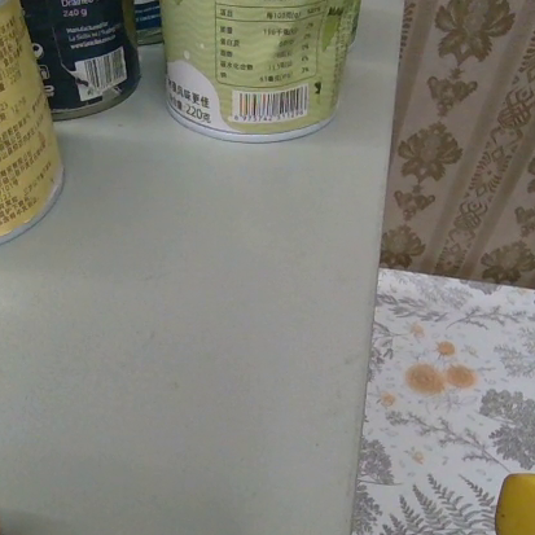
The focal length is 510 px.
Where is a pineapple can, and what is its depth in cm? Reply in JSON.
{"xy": [255, 65], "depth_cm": 17.4}
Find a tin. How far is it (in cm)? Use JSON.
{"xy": [83, 38], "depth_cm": 18.6}
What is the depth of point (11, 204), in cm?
15.0
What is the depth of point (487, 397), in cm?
53.5
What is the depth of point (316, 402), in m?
0.118
